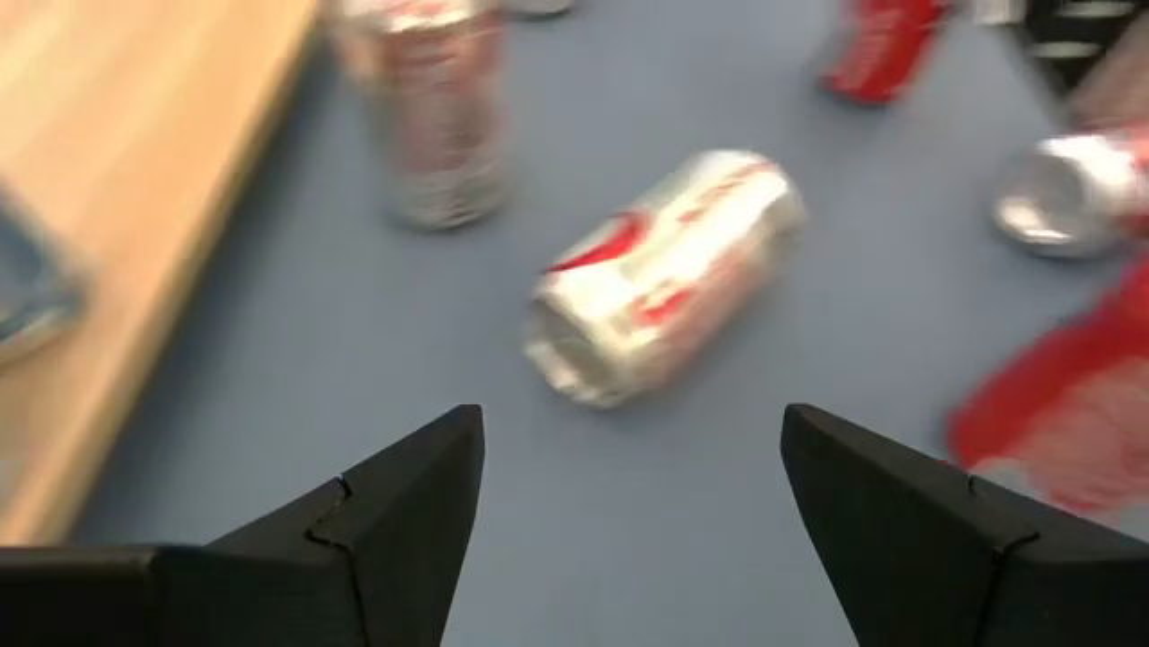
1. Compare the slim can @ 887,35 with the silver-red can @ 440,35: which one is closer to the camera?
silver-red can
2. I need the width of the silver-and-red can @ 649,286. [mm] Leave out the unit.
61
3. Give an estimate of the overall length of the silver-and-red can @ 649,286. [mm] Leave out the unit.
134
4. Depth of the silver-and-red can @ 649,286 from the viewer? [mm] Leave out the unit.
209
